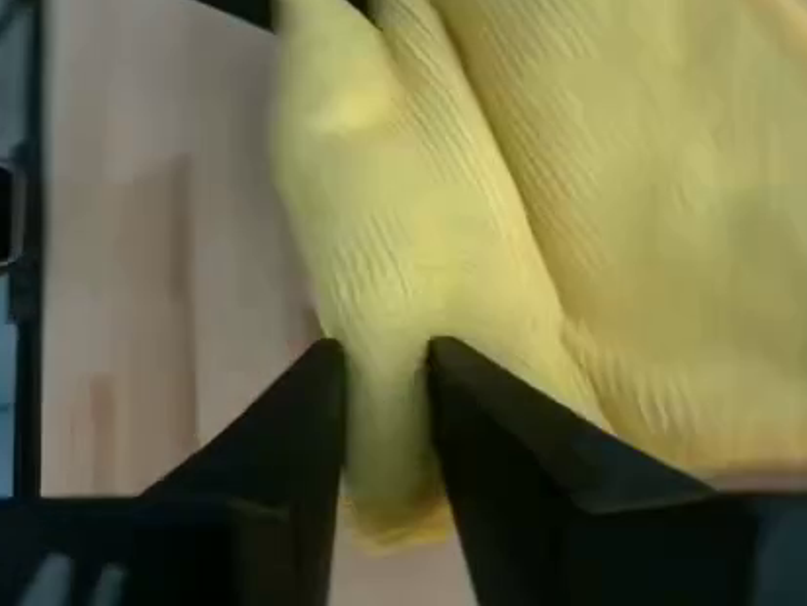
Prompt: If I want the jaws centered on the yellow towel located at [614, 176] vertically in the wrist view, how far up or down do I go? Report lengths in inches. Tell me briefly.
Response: Approximately 1.2 inches up.

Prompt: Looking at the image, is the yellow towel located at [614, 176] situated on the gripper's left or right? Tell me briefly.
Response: I'd say right.

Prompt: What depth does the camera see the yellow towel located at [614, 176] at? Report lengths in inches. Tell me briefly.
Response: About 4.3 inches from the camera.

